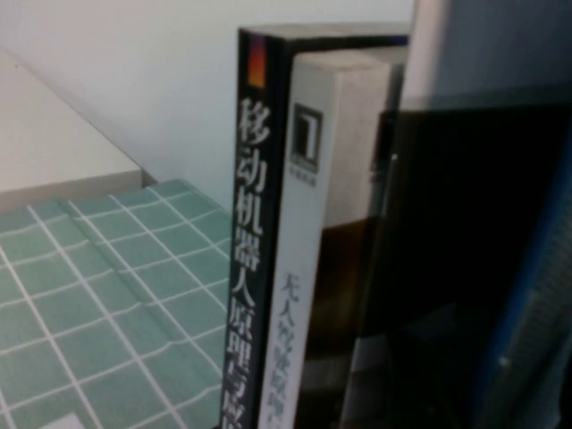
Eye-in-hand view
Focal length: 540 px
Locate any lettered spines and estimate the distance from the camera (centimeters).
column 267, row 250, 11.4cm
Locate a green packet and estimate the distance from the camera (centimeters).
no green packet in this image
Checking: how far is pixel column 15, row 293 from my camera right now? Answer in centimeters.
about 39.6cm
